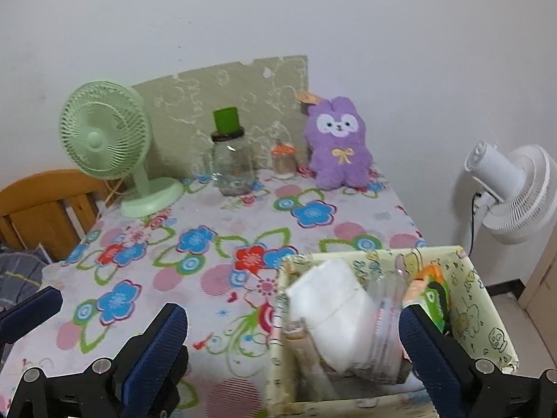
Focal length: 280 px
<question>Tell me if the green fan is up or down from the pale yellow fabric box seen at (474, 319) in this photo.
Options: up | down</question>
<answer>up</answer>
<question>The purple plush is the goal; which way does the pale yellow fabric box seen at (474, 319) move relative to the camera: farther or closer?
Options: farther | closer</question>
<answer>farther</answer>
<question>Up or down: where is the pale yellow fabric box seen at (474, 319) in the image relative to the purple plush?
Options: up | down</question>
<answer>down</answer>
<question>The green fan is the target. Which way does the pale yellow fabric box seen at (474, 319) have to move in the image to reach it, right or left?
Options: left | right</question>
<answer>left</answer>
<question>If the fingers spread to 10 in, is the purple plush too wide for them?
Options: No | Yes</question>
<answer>No</answer>
